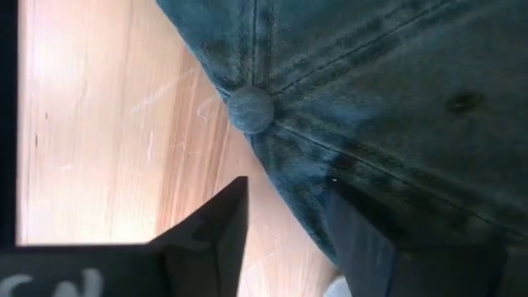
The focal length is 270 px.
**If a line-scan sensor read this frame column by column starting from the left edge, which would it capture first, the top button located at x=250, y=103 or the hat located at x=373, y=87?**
the top button

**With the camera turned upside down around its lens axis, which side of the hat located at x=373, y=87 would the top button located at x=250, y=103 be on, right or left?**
right

